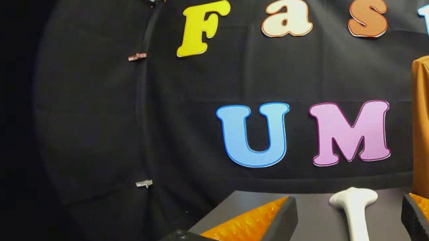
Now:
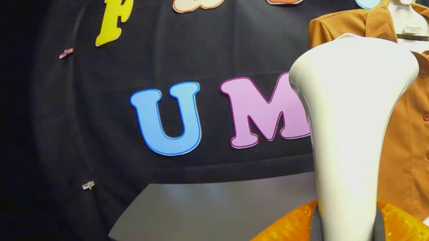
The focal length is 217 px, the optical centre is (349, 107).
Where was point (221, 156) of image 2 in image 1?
[300, 172]
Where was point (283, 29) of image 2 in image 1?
[366, 61]
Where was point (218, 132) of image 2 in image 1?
[302, 150]
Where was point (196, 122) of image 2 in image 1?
[282, 139]
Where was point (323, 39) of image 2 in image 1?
[425, 79]
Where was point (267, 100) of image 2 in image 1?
[351, 125]
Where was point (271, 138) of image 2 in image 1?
[350, 159]
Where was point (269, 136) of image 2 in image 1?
[349, 157]
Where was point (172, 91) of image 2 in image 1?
[262, 109]
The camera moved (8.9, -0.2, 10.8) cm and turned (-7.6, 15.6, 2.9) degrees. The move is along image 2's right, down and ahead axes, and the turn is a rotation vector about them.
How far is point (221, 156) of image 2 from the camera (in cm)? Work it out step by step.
Match in image 1: (300, 172)
Lens distortion: too large to triangulate
Depth by eye ≈ 78.7 cm
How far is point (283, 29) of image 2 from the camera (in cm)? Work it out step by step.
Match in image 1: (366, 61)
Lens distortion: too large to triangulate
Depth by eye ≈ 87.0 cm
